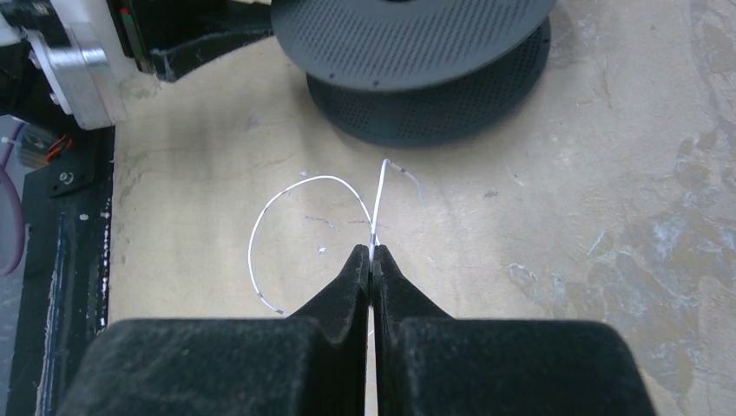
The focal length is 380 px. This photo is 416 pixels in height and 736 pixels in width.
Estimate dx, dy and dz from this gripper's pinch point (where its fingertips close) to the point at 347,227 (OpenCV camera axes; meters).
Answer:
(-0.020, -0.005, 0.153)

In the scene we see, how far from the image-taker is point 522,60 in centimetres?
27.8

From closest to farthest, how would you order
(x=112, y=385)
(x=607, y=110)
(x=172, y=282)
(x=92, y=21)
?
1. (x=112, y=385)
2. (x=92, y=21)
3. (x=607, y=110)
4. (x=172, y=282)

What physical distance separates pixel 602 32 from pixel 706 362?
0.758 feet

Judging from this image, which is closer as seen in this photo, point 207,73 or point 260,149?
point 260,149

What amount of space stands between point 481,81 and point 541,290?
0.157m

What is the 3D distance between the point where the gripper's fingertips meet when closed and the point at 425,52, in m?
0.153

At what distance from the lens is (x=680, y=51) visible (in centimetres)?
25.8

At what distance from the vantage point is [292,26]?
271 mm

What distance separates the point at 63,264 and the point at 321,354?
0.473m

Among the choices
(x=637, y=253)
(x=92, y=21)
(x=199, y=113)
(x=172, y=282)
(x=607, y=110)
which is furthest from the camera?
(x=199, y=113)

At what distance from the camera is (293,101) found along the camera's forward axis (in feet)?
1.162

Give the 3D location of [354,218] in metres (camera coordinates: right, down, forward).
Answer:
(-0.016, 0.004, 0.302)

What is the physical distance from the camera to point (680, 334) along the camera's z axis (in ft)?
0.712

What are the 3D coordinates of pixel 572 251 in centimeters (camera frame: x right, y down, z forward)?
(13.0, 2.5, 24.7)

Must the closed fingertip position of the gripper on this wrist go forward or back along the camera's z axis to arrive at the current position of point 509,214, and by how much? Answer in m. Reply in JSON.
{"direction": "forward", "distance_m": 0.116}

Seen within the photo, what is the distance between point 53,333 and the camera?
0.365 meters

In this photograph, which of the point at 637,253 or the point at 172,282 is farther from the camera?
the point at 172,282

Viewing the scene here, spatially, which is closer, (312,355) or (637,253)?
(312,355)

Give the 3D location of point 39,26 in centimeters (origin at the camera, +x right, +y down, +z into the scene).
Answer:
(-16.2, -9.1, 18.0)

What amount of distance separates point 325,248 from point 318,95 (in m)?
0.135

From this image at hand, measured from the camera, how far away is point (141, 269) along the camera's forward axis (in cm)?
35.9

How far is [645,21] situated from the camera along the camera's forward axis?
0.271 metres

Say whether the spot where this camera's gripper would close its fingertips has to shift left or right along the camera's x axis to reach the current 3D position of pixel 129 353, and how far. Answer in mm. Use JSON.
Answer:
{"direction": "left", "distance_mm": 20}

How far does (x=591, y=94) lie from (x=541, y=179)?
0.242 ft

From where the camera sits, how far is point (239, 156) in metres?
0.357

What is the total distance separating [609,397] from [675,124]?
0.959ft
